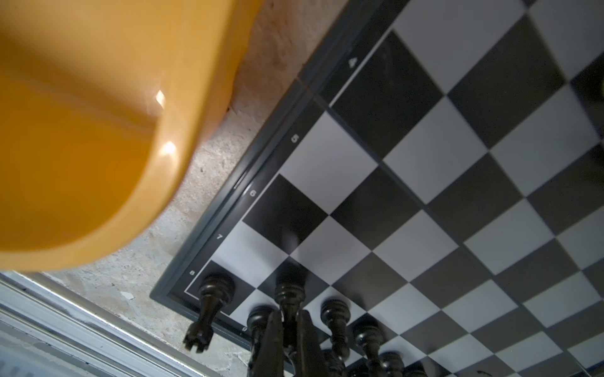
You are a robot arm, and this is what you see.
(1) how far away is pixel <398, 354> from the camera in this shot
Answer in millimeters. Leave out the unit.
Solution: 130
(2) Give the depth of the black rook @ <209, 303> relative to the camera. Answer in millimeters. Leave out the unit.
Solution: 100
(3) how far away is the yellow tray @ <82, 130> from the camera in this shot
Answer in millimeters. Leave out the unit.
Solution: 86
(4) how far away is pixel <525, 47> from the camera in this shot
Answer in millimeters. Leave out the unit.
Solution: 66
